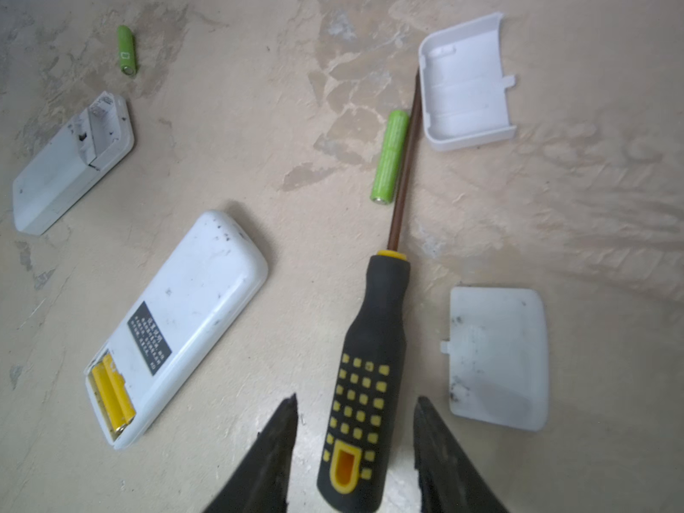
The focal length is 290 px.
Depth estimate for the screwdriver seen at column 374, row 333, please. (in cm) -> 11.4 cm
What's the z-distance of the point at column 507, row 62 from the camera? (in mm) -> 132 mm
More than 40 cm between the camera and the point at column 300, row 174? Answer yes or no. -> no
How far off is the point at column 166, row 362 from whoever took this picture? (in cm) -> 16.0 cm
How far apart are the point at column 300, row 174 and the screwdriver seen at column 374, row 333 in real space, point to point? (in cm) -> 9.7 cm
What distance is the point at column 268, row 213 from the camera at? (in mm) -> 172 mm
